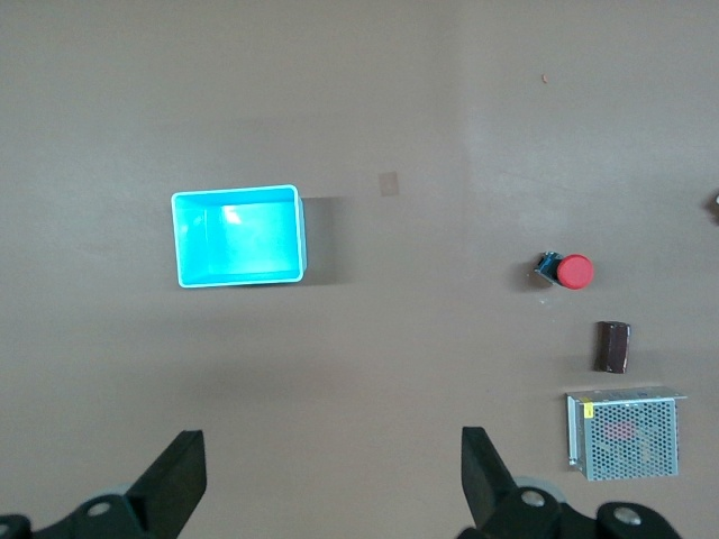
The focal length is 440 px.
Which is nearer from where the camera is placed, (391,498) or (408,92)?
(408,92)

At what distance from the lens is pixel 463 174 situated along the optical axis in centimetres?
54.3

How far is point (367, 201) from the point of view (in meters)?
0.550

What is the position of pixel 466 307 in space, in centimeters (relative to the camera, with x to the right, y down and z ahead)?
(13.2, 4.2, 55.5)

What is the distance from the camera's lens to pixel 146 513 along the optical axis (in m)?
0.112

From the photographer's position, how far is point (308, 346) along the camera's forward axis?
0.567 meters

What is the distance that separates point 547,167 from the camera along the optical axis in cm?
53.8

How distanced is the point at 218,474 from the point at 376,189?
1.428ft

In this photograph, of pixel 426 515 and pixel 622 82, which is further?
pixel 426 515

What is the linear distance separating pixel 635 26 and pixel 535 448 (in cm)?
53.9

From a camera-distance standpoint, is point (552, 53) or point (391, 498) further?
point (391, 498)

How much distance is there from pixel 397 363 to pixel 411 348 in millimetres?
27

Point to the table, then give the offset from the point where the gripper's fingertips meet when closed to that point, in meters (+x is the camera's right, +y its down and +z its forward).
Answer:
(331,473), offset (-0.031, 0.203, 0.414)

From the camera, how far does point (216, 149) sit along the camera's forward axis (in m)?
0.552

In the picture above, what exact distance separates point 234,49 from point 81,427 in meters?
0.540

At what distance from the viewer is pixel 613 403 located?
0.524 m

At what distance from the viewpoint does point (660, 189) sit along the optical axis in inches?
21.05

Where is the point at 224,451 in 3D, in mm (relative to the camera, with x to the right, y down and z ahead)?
(-187, 239, 582)
